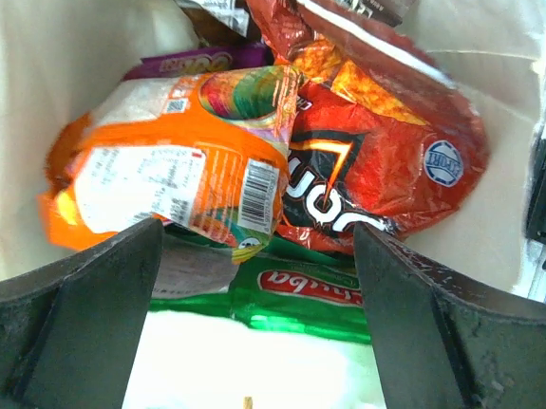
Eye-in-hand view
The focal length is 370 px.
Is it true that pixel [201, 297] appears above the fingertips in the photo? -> No.
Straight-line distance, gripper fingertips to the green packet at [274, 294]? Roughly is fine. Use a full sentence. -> From the fingertips, the distance to the green packet at [274, 294] comes to 0.07m.
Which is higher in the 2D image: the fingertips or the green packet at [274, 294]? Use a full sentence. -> In the 2D image, the fingertips appear higher than the green packet at [274, 294].
